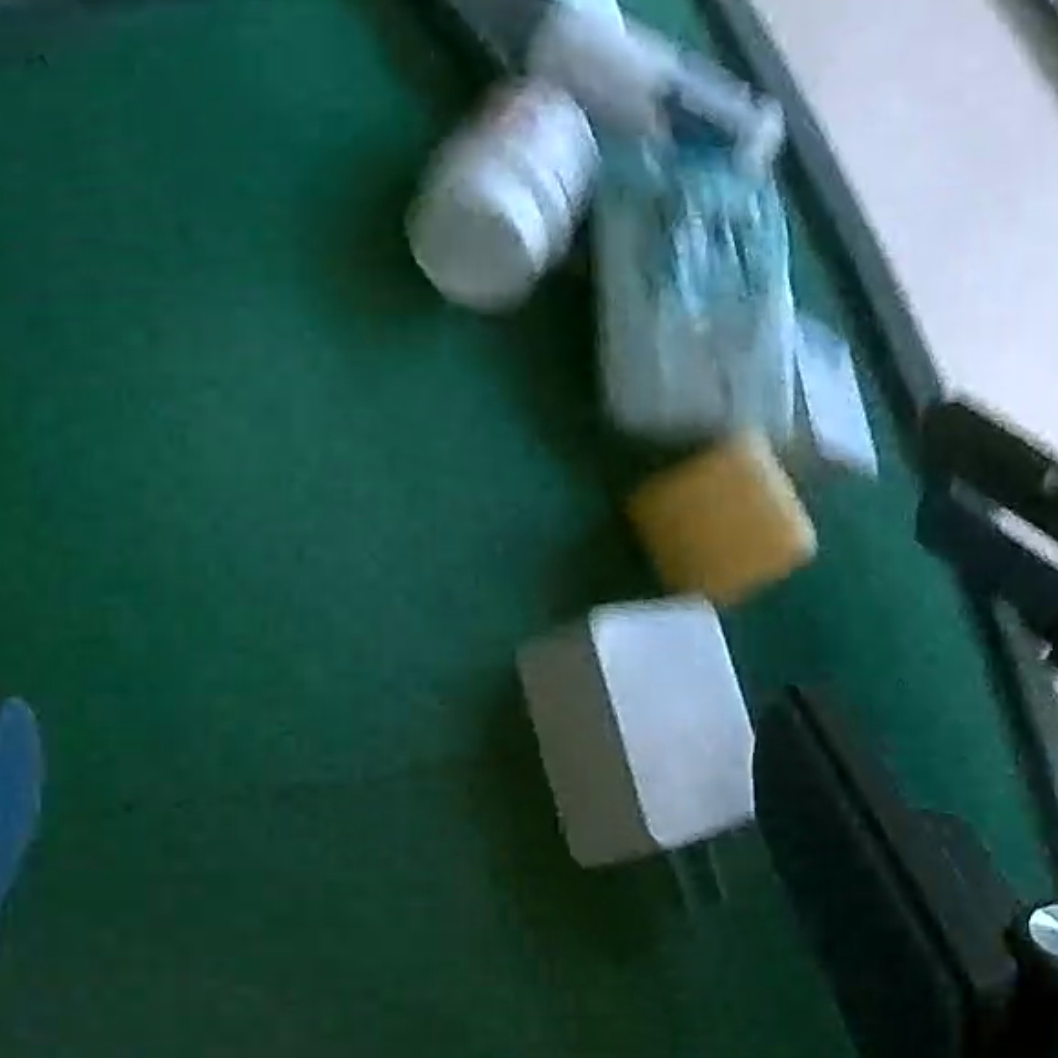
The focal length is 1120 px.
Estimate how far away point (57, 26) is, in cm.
23.6
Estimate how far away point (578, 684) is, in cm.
21.7
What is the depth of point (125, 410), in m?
0.202
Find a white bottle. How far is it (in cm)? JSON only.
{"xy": [507, 192], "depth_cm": 25.9}
